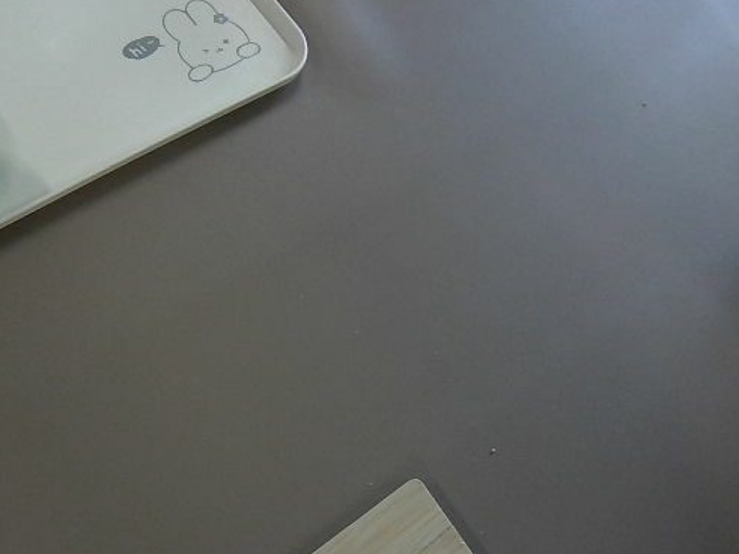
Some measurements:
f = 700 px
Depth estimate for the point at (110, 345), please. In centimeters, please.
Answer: ~41.3 centimeters.
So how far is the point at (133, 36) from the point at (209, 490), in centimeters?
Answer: ~32.4 centimeters.
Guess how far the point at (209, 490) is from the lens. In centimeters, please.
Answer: ~39.3 centimeters.
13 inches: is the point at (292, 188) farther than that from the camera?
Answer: Yes.
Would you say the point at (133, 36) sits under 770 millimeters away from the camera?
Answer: Yes.
